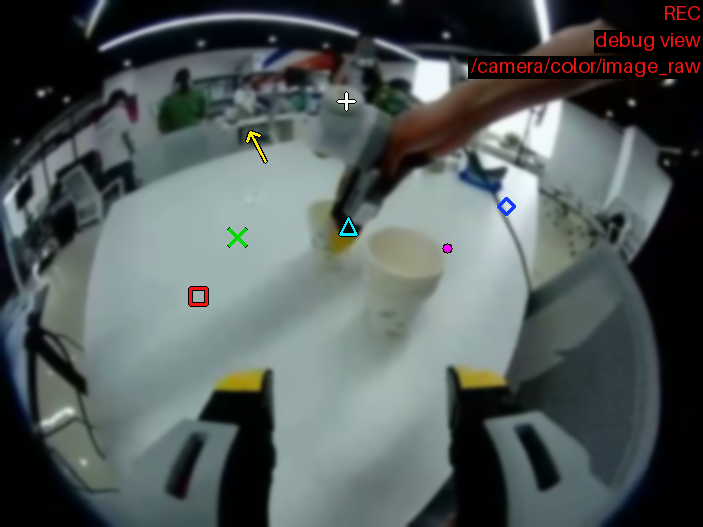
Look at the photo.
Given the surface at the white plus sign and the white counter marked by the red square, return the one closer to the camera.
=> the surface at the white plus sign
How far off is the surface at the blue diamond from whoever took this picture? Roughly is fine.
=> Roughly 25 inches.
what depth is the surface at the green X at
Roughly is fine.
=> 15 inches or so.
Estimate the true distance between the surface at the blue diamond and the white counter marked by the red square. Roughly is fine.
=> Around 33 inches, point to point.
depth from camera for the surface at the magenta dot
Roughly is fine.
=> The surface at the magenta dot sits about 16 inches away.
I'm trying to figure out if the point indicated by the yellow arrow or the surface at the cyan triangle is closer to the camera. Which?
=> The closer one is the surface at the cyan triangle.
